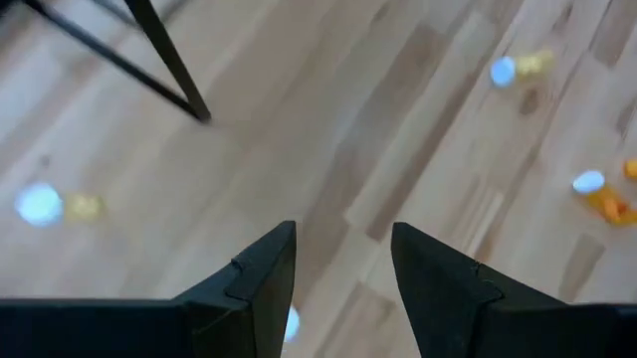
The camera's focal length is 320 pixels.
What planar nudge makes the fingers point straight at the white cap at (503, 68)?
(A) left: 0.180 m / up: 0.053 m (B) right: 0.180 m / up: 0.053 m (C) right: 0.180 m / down: 0.053 m (D) left: 0.180 m / down: 0.053 m
(B)
By how much should the gripper move forward to bring its tips level with the white cap at (503, 68)?
(A) 0.119 m (B) 0.260 m (C) 0.055 m
(B)
